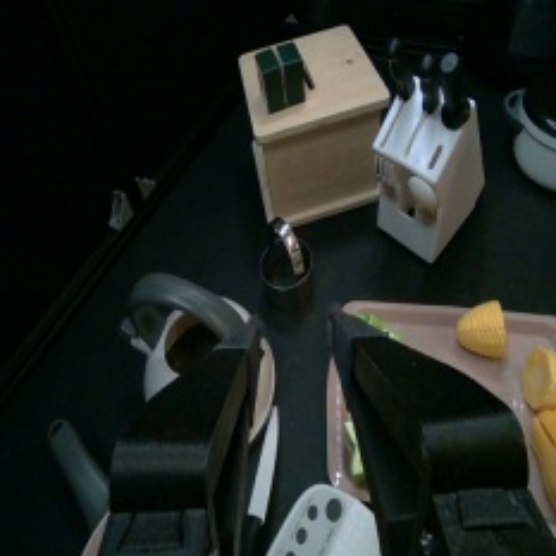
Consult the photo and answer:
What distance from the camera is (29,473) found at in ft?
1.163

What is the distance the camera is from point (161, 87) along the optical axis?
0.522 meters

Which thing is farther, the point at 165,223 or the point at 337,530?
the point at 165,223

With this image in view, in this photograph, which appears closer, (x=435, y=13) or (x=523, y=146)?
(x=523, y=146)

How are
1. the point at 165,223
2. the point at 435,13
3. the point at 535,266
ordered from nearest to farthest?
the point at 535,266 → the point at 165,223 → the point at 435,13

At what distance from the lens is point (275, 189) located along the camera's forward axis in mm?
435

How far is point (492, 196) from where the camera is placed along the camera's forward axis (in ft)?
1.436

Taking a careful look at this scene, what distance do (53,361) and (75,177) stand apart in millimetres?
161

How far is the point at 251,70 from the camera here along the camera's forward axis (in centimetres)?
46.1

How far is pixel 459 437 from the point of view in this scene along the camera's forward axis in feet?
0.236

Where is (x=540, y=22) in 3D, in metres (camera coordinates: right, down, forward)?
(0.384, -0.280, 0.536)

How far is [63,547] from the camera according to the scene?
31.6cm

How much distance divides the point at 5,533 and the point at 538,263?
54.3 cm

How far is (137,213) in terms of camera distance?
1.674 feet

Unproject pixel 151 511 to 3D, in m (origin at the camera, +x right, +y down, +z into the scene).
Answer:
(-0.024, 0.033, 0.070)

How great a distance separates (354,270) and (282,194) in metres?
0.108

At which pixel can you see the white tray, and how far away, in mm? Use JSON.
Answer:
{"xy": [309, 538], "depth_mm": 265}

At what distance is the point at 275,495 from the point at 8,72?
0.389 metres
